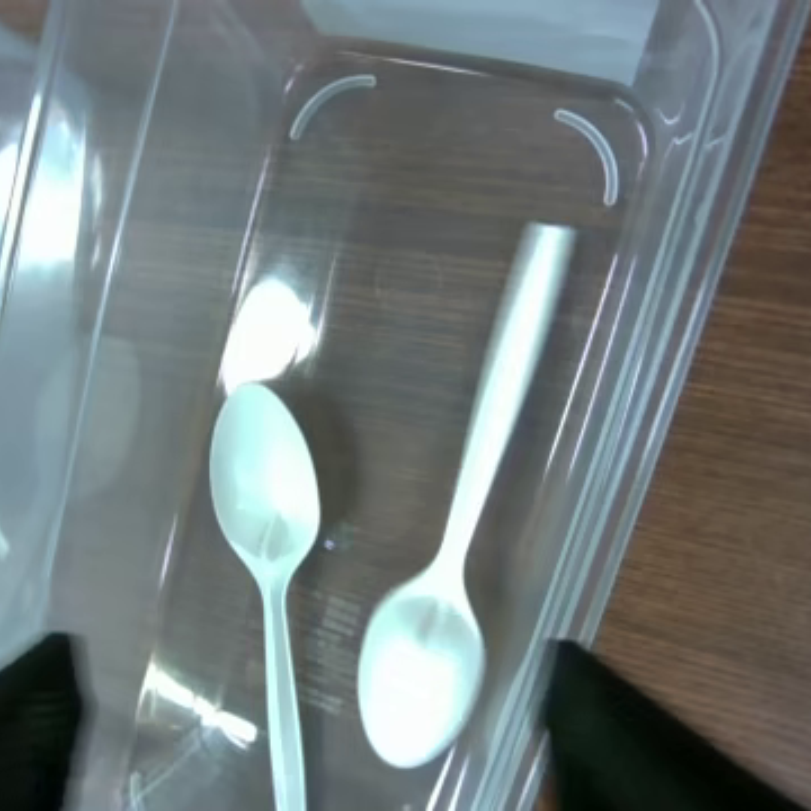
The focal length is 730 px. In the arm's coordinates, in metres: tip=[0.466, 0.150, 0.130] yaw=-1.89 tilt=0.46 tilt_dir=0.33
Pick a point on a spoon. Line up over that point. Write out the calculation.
Spoon: pixel (420, 663)
Where the gripper would land: (442, 486)
Offset right in the picture ~ -0.006 m
Offset up in the picture ~ -0.056 m
Picture right, in the arm's axes = (cos(yaw), sin(yaw)) = (cos(-1.89), sin(-1.89)) = (-0.314, -0.949)
Picture up, in the arm's axes = (-sin(yaw), cos(yaw)) = (0.949, -0.314)
Move = offset right * picture right + offset up * picture up = -0.006 * (-0.314, -0.949) + (-0.056) * (0.949, -0.314) = (-0.051, 0.023) m
Goal = tip + move = (0.466, 0.150) + (-0.051, 0.023) = (0.415, 0.173) m
Distance to move = sqrt((-0.051)**2 + 0.023**2) = 0.056 m
Lined up already (within 0.02 m)? 0.056 >= 0.02, so no
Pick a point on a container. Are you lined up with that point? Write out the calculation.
Container: pixel (140, 203)
Where the gripper would land: (442, 486)
Offset right in the picture ~ -0.107 m
Offset up in the picture ~ 0.093 m
Picture right, in the arm's axes = (cos(yaw), sin(yaw)) = (cos(-1.89), sin(-1.89)) = (-0.314, -0.949)
Picture up, in the arm's axes = (-sin(yaw), cos(yaw)) = (0.949, -0.314)
Move = offset right * picture right + offset up * picture up = -0.107 * (-0.314, -0.949) + 0.093 * (0.949, -0.314) = (0.122, 0.072) m
Goal = tip + move = (0.466, 0.150) + (0.122, 0.072) = (0.588, 0.222) m
Distance to move = sqrt(0.122**2 + 0.072**2) = 0.142 m
Lined up (within 0.02 m)? 0.142 >= 0.02, so no
